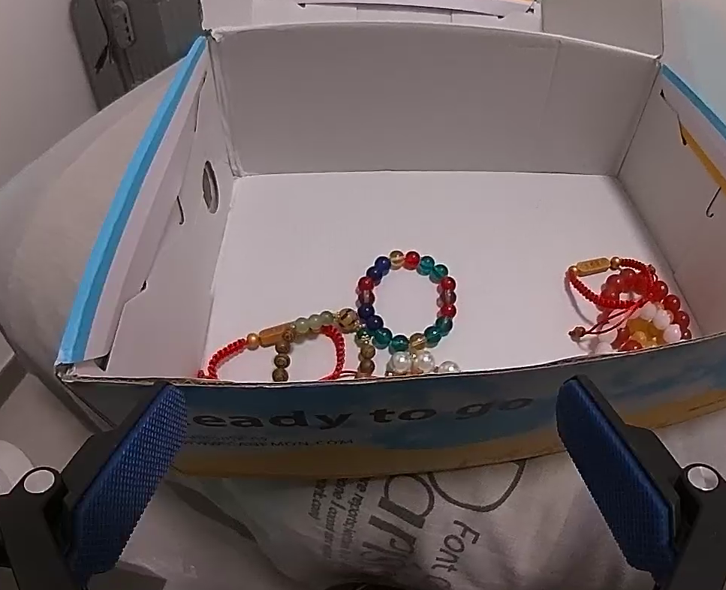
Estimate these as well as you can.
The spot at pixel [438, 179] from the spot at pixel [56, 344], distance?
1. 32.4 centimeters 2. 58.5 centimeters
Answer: 1.
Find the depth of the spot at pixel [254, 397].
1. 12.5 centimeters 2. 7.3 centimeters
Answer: 1.
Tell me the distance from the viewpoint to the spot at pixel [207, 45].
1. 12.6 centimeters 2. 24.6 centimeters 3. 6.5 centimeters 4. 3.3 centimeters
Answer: 2.
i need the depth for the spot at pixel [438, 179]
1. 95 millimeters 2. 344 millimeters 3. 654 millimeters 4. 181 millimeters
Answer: 2.
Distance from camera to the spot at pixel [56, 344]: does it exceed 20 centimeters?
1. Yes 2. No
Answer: 1.
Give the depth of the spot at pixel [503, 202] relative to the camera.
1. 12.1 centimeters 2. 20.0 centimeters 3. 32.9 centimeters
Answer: 3.
